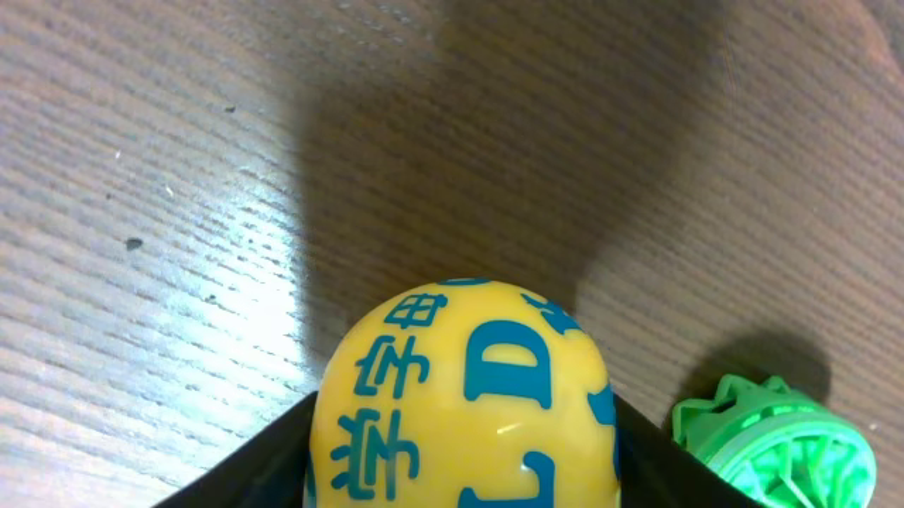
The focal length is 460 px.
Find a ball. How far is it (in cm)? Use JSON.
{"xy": [466, 408], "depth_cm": 6.5}
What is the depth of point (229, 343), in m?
0.11
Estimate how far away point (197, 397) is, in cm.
11.6
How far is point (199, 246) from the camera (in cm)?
10.4
